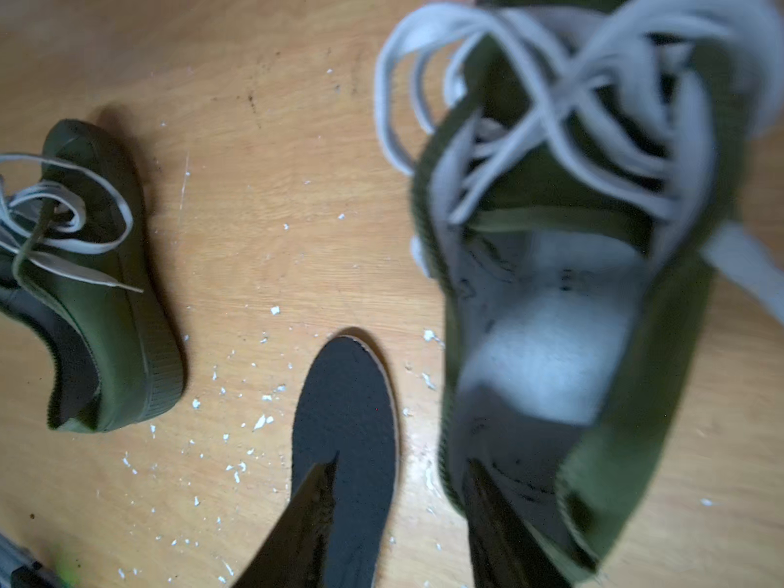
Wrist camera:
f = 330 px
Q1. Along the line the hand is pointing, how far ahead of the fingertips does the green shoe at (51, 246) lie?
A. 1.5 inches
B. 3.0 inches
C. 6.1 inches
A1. C.

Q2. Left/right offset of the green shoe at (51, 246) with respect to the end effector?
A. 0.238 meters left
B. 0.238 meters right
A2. A.

